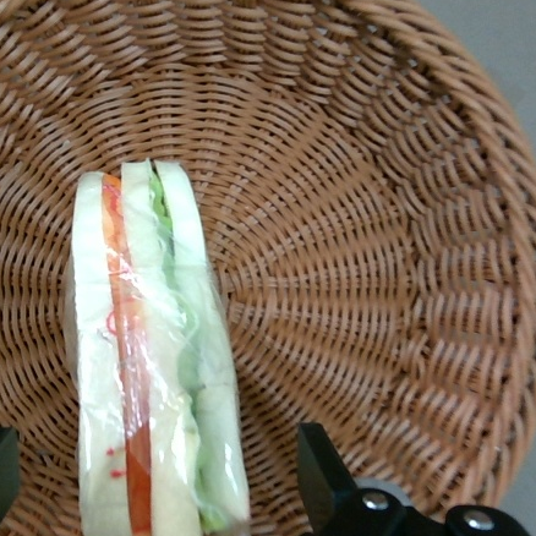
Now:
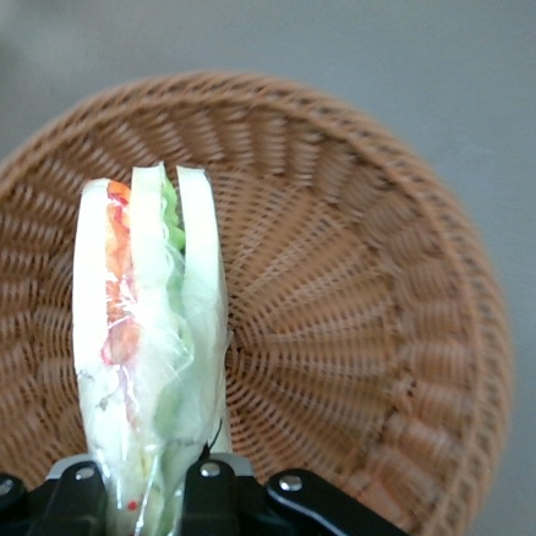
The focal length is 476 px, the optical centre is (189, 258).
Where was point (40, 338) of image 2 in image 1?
out of view
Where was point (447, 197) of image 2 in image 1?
[505, 112]
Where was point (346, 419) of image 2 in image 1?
[348, 382]
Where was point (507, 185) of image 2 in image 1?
out of view
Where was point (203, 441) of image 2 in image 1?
moved
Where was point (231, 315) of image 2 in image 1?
[220, 254]
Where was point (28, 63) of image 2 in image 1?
out of view
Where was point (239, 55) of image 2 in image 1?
out of view
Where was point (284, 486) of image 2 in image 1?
on the gripper
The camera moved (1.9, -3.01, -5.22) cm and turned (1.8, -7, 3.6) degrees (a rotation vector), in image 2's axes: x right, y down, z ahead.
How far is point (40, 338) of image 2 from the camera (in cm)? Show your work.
In image 1: out of view, so can't triangulate
Depth ≈ 30.0 cm
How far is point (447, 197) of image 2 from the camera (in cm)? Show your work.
In image 1: (505, 112)
Lens distortion: small
With the camera's turn undone = (505, 112) rotated by (-1.8, 7, -3.6) degrees = (582, 92)
Disparity in x = 582 - 447 = 135 px
Pixels from centre = 582 - 189 = 393 px
Depth = (focal length * move right - pixels from centre * move ahead) / disparity = (476 * 1.9 - 393 * (-5.22)) / 135 = (904.4 - (-2051.46)) / 135 = 2955.86 / 135 = 21.9 cm
